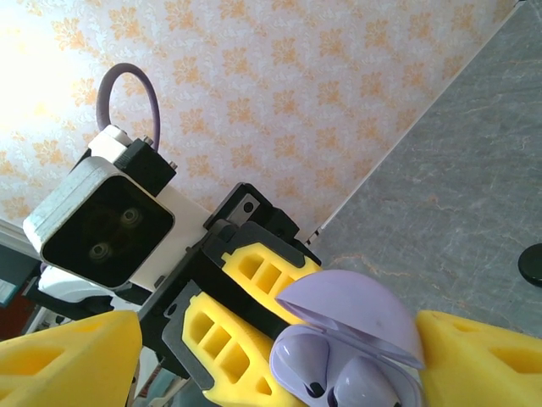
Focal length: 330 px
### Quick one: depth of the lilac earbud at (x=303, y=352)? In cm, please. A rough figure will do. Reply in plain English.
The estimated depth of the lilac earbud at (x=303, y=352) from the camera is 10 centimetres.

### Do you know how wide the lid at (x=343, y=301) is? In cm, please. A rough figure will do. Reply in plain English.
In reality, the lid at (x=343, y=301) is 2 centimetres wide.

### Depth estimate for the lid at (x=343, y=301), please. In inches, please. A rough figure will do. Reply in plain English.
From the viewpoint of this photo, the lid at (x=343, y=301) is 4 inches away.

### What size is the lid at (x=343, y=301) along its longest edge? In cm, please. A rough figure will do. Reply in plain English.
At its longest, the lid at (x=343, y=301) measures roughly 4 centimetres.

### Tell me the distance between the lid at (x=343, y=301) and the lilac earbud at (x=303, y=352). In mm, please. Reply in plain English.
The 3D distance between the lid at (x=343, y=301) and the lilac earbud at (x=303, y=352) comes to 20 millimetres.

